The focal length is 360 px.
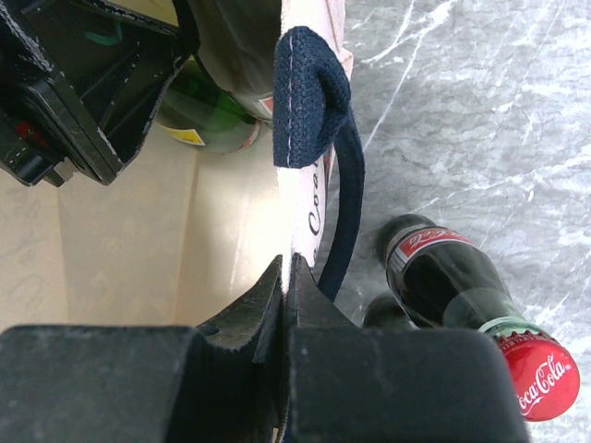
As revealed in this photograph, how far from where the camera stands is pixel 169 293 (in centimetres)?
36.2

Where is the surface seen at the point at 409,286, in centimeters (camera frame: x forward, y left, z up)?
(20.1, -5.9, -3.7)

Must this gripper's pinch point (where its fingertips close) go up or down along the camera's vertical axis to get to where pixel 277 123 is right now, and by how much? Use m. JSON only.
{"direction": "up", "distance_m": 0.044}

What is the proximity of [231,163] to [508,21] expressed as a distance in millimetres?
285

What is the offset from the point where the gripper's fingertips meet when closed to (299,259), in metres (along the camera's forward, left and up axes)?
(-0.019, -0.004, 0.004)

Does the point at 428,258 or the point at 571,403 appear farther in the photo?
the point at 428,258

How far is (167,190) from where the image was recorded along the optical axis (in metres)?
0.336

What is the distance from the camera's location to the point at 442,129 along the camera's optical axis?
0.336m

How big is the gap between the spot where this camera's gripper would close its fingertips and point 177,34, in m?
0.117

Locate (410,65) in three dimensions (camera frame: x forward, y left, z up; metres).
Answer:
(0.334, -0.100, 0.143)

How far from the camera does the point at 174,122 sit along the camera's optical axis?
23.5 centimetres

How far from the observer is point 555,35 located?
317mm

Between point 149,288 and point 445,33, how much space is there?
1.174ft

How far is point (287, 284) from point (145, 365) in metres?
0.079

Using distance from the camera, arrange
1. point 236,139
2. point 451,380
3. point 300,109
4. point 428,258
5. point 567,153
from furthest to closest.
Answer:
point 567,153, point 236,139, point 428,258, point 300,109, point 451,380

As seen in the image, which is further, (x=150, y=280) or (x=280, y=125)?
(x=150, y=280)

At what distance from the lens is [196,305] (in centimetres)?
38.1

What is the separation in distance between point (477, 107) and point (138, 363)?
0.365 meters

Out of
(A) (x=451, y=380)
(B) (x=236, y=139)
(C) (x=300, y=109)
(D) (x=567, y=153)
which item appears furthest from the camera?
(D) (x=567, y=153)

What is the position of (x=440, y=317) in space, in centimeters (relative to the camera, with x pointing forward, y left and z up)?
(16.4, -6.3, -4.4)

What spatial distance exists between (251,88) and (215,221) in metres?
0.213

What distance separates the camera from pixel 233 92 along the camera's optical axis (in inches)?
7.29

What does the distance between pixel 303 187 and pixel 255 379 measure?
0.069m

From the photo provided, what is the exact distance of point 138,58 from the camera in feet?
0.495

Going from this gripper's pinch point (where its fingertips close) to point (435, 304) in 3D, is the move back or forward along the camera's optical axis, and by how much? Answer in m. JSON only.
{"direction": "forward", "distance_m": 0.023}

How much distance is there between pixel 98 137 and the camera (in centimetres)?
13.1

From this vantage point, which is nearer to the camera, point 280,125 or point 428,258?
point 280,125
